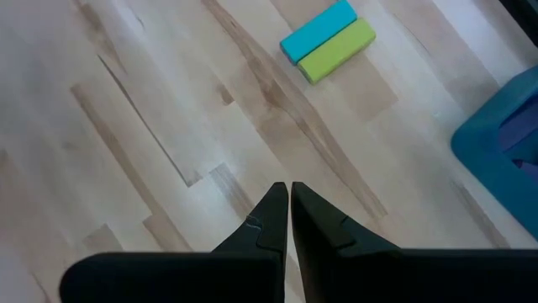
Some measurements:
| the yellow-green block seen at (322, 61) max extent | 8 cm |
